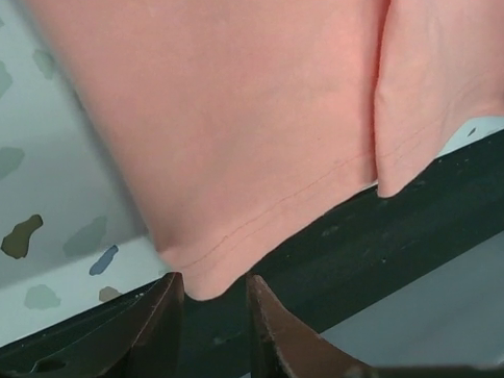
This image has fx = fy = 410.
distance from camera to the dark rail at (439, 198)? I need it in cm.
27.2 cm
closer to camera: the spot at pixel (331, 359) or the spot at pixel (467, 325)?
The spot at pixel (331, 359)
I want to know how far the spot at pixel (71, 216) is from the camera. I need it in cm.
14.4 cm
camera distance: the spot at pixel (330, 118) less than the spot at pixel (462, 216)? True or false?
True
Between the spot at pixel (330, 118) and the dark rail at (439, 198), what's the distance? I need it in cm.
13.4 cm
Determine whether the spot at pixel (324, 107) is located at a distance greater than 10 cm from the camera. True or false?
True
